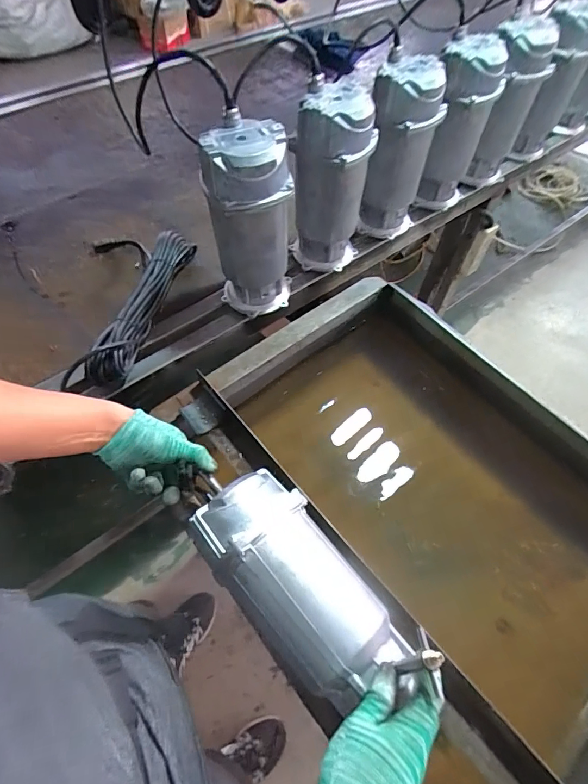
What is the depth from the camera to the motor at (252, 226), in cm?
69.6
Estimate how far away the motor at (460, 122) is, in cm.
86.0
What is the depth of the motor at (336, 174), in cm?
76.3
